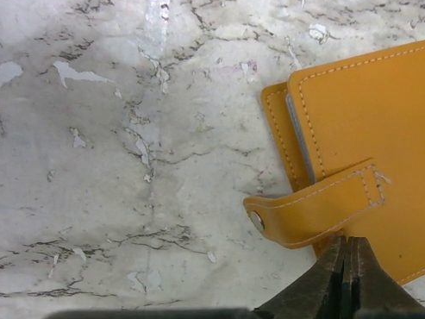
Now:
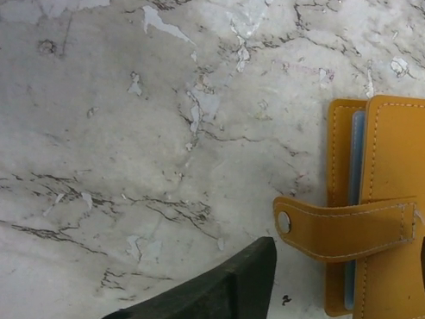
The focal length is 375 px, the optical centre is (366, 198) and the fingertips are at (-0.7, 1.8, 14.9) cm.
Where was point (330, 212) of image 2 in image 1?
[288, 200]
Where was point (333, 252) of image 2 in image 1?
[304, 236]
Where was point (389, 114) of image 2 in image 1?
[313, 87]
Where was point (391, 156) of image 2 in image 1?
[331, 127]
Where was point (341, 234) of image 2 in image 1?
[308, 217]
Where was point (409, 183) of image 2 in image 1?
[359, 147]
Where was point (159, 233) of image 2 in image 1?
[152, 263]
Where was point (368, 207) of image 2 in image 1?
[323, 184]
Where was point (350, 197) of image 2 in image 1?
[310, 178]
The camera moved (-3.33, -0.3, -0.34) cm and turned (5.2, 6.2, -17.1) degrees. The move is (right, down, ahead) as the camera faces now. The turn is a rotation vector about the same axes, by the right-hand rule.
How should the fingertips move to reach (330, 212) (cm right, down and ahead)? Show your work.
Match in image 1: (288, 200)
Lens distortion: small
Corrected for the turn = (288, 200) rotated by (-5.2, -6.2, 17.1) degrees = (243, 204)
Disparity in x = 243 − 330 = -87 px
Pixels from centre = 243 − 366 = -123 px
Depth = (focal length × move right − pixels from centre × move ahead) / disparity = (375 × (-3.33) − (-123) × (-0.34)) / (-87) = (-1248.75 − 41.82) / (-87) = -1290.57 / (-87) = 14.8 cm
Right of the camera = (x − centre x) × depth / focal length = (330 − 366) × 14.8 / 375 = -1.4 cm
Down from the camera = (y − centre y) × depth / focal length = (212 − 198) × 14.8 / 375 = 0.6 cm
Offset = (right, down, depth) − fingertips = (-1.4, 0.6, 14.8) − (-0.7, 1.8, 14.9) = (-0.7, -1.2, -0.1) cm
Would the fingertips close on that exact spot? maybe
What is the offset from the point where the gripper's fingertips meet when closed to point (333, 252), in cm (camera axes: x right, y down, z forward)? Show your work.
Match in image 1: (304, 236)
Lens distortion: small
Corrected for the turn = (304, 236) rotated by (-5.2, -6.2, 17.1) degrees = (247, 245)
Disparity in x = 247 − 333 = -86 px
Pixels from centre = 247 − 366 = -119 px
Depth = (focal length × move right − pixels from centre × move ahead) / disparity = (375 × (-3.33) − (-119) × (-0.34)) / (-86) = (-1248.75 − 40.46) / (-86) = -1289.21 / (-86) = 15.0 cm
Right of the camera = (x − centre x) × depth / focal length = (333 − 366) × 15.0 / 375 = -1.3 cm
Down from the camera = (y − centre y) × depth / focal length = (252 − 198) × 15.0 / 375 = 2.2 cm
Offset = (right, down, depth) − fingertips = (-1.3, 2.2, 15.0) − (-0.7, 1.8, 14.9) = (-0.6, 0.4, 0.1) cm
Would the fingertips close on that exact spot? yes
